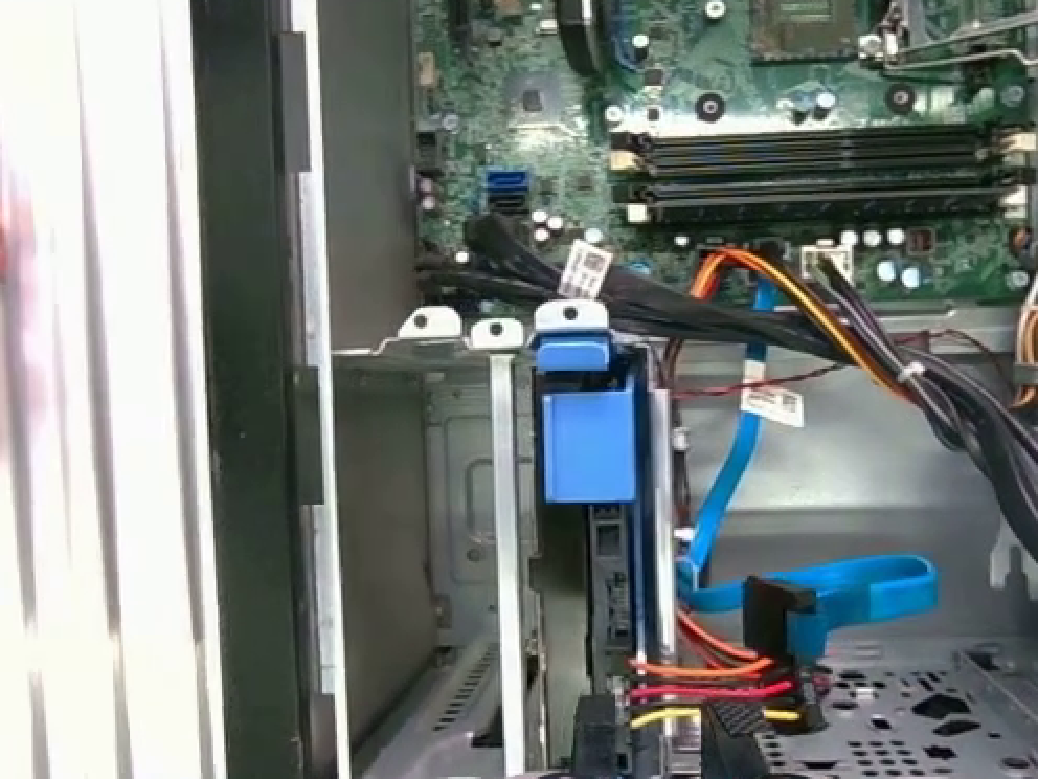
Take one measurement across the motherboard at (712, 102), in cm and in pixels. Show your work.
Physical size ~ 24.4 cm
Edges: (419, 102), (1028, 102)
Apparent size = 1028 - 419 = 609 px
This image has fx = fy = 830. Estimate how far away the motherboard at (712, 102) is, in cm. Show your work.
Depth = focal length * physical size / apparent size = 830 * 24.4 / 609 = 33.3 cm
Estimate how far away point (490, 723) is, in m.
0.257
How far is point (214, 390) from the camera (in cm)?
18.6
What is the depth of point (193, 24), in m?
0.184
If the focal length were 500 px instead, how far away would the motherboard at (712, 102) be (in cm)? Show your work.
Depth = focal length * physical size / apparent size = 500 * 24.4 / 609 = 20.0 cm
